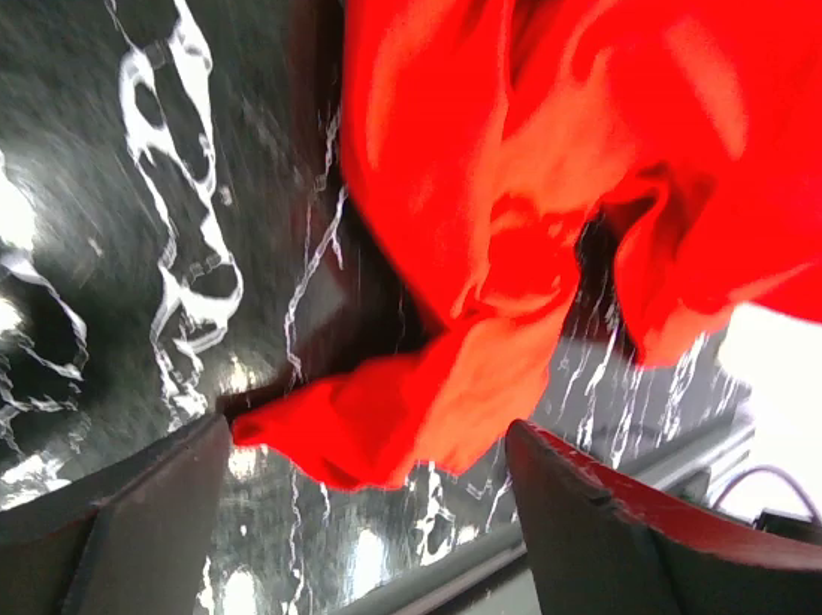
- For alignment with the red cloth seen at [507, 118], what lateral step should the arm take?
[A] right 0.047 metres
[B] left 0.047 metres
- A
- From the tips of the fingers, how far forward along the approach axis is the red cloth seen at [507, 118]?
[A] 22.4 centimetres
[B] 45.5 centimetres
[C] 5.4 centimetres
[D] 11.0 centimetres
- D
